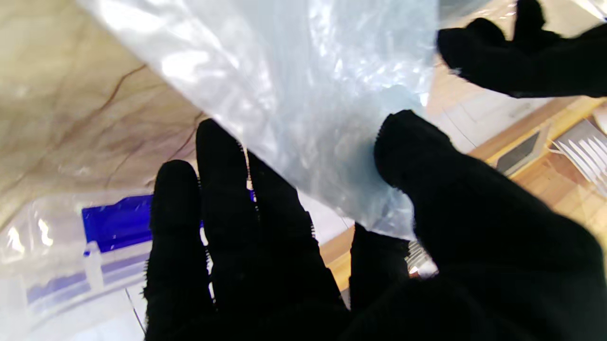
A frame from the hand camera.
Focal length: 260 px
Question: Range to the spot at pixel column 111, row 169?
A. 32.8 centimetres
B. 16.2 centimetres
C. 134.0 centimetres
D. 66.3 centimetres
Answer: B

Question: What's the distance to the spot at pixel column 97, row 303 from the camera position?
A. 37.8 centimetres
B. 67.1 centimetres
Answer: A

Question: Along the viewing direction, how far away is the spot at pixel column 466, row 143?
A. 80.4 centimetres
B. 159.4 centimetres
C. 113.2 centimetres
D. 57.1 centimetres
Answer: D

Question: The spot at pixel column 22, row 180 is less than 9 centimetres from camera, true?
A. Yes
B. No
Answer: B

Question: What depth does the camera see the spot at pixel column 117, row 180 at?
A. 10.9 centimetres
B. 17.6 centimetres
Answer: B

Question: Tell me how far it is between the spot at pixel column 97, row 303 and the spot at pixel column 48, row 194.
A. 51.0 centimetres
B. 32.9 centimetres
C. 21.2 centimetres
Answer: B

